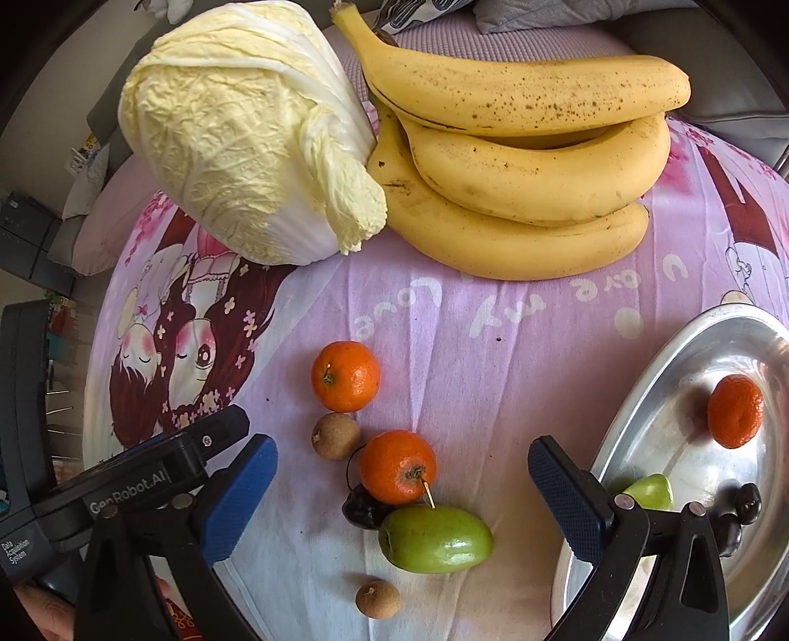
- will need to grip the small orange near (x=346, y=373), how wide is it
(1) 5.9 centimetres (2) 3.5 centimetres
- 2
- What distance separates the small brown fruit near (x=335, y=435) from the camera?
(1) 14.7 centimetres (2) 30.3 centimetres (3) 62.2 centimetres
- 1
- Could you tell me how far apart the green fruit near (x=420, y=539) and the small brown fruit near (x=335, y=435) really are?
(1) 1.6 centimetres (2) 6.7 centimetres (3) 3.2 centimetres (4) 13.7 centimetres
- 2
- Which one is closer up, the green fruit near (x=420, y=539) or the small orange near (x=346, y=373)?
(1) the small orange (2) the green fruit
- 2
